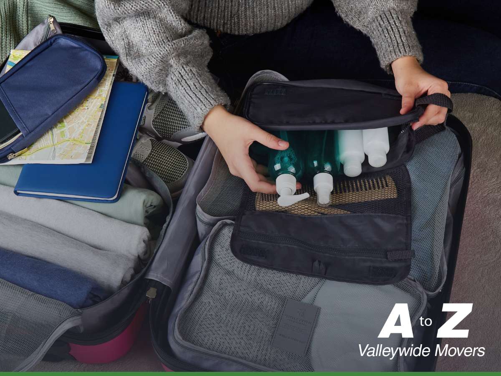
Question: Do you know how wide the bottle with white cap at (x=322, y=163) is (cm)?
Answer: Close to 4.6cm.

Question: Do you know how wide the zippered pouch at (x=354, y=201) is (cm)?
Answer: Close to 27.5cm.

Question: Which one's further back, the zippered pouch at (x=354, y=201) or the gray sneaker at (x=167, y=121)?
Answer: The gray sneaker, it's more distant.

Question: Measure the blue notebook for me, longest side. Use cm.
Answer: Roughly 21.6cm at its longest.

Question: How far from the blue notebook at (x=104, y=157) is the bottle with white cap at (x=322, y=163) (cm)?
Answer: Around 32.8cm.

